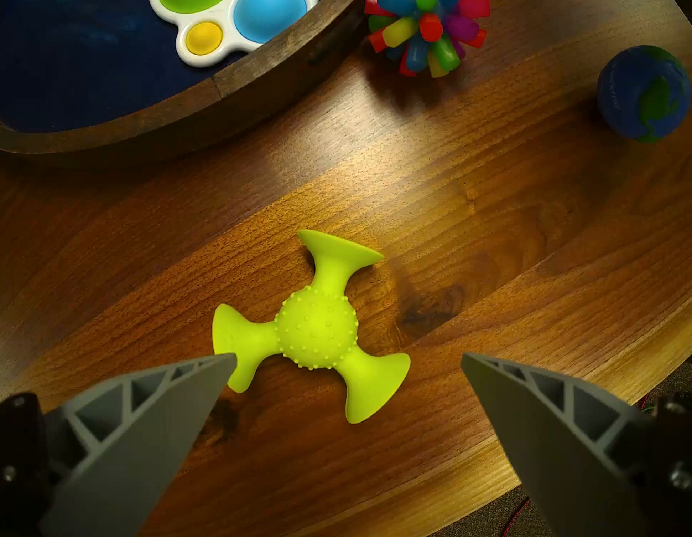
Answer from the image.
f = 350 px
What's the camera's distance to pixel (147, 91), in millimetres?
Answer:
I'd estimate 213 mm.
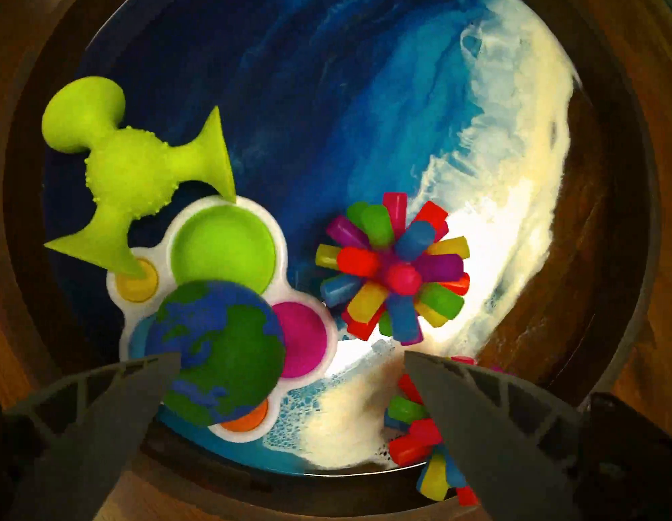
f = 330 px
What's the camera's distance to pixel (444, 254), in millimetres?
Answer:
I'd estimate 144 mm.
